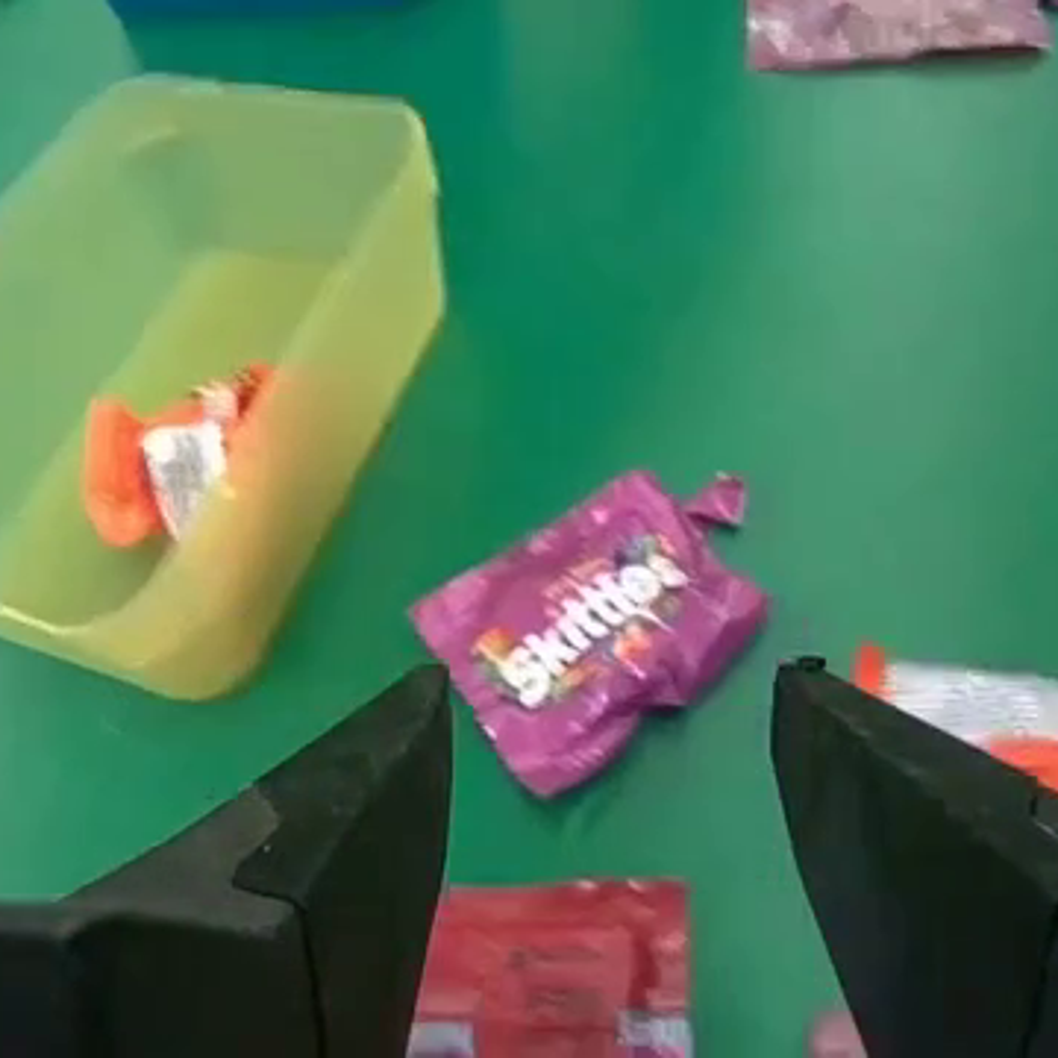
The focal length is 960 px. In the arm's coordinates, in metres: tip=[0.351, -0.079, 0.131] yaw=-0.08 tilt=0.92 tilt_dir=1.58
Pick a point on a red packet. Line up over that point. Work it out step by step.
Red packet: at (565, 956)
Going straight down, the gripper lands at: (639, 923)
Gap right in the picture ≈ -0.016 m
Gap up in the picture ≈ -0.007 m
Picture right, in the arm's axes = (cos(yaw), sin(yaw)) = (cos(-0.08), sin(-0.08)) = (0.997, -0.080)
Picture up, in the arm's axes = (-sin(yaw), cos(yaw)) = (0.080, 0.997)
Move = gap right × picture right + gap up × picture up = -0.016 × (0.997, -0.080) + (-0.007) × (0.080, 0.997) = (-0.017, -0.006) m
Goal = tip + move = (0.351, -0.079) + (-0.017, -0.006) = (0.334, -0.085) m
Length of the move = √((-0.017)² + (-0.006)²) = 0.018 m
Lined up already (within 0.02 m)? 0.018 < 0.02, so yes
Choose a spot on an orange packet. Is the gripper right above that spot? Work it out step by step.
Orange packet: at (171, 454)
Going straight down, the gripper lands at: (639, 923)
Gap right in the picture ≈ -0.125 m
Gap up in the picture ≈ 0.123 m
Picture right, in the arm's axes = (cos(yaw), sin(yaw)) = (cos(-0.08), sin(-0.08)) = (0.997, -0.080)
Picture up, in the arm's axes = (-sin(yaw), cos(yaw)) = (0.080, 0.997)
Move = gap right × picture right + gap up × picture up = -0.125 × (0.997, -0.080) + 0.123 × (0.080, 0.997) = (-0.115, 0.133) m
Goal = tip + move = (0.351, -0.079) + (-0.115, 0.133) = (0.236, 0.054) m
Length of the move = √((-0.115)² + 0.133²) = 0.176 m
Lined up (within 0.02 m)? 0.176 ≥ 0.02, so no
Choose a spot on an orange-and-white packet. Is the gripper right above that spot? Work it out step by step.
Orange-and-white packet: at (1050, 730)
Going straight down, the gripper lands at: (639, 923)
Gap right in the picture ≈ 0.095 m
Gap up in the picture ≈ 0.036 m
Picture right, in the arm's axes = (cos(yaw), sin(yaw)) = (cos(-0.08), sin(-0.08)) = (0.997, -0.080)
Picture up, in the arm's axes = (-sin(yaw), cos(yaw)) = (0.080, 0.997)
Move = gap right × picture right + gap up × picture up = 0.095 × (0.997, -0.080) + 0.036 × (0.080, 0.997) = (0.098, 0.028) m
Goal = tip + move = (0.351, -0.079) + (0.098, 0.028) = (0.449, -0.051) m
Length of the move = √(0.098² + 0.028²) = 0.102 m
Lined up (within 0.02 m)? 0.102 ≥ 0.02, so no
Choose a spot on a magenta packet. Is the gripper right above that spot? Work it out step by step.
Magenta packet: at (595, 624)
Going straight down, the gripper lands at: (639, 923)
Gap right in the picture ≈ -0.007 m
Gap up in the picture ≈ 0.073 m
Picture right, in the arm's axes = (cos(yaw), sin(yaw)) = (cos(-0.08), sin(-0.08)) = (0.997, -0.080)
Picture up, in the arm's axes = (-sin(yaw), cos(yaw)) = (0.080, 0.997)
Move = gap right × picture right + gap up × picture up = -0.007 × (0.997, -0.080) + 0.073 × (0.080, 0.997) = (-0.001, 0.073) m
Goal = tip + move = (0.351, -0.079) + (-0.001, 0.073) = (0.350, -0.006) m
Length of the move = √((-0.001)² + 0.073²) = 0.073 m
Lined up (within 0.02 m)? 0.073 ≥ 0.02, so no
